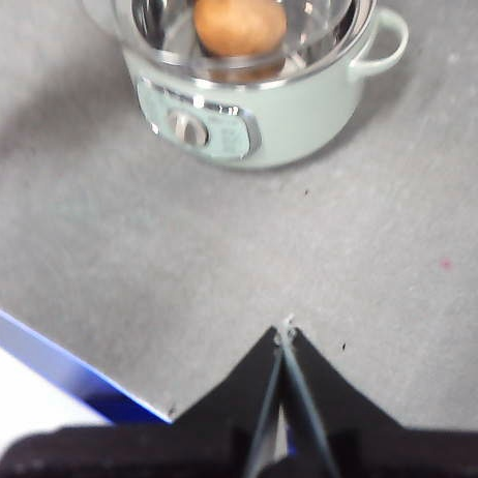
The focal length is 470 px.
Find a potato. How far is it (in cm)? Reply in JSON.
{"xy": [241, 26], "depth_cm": 45.5}
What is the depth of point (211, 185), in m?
0.497
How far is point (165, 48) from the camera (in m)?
0.488
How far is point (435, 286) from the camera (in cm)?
45.4
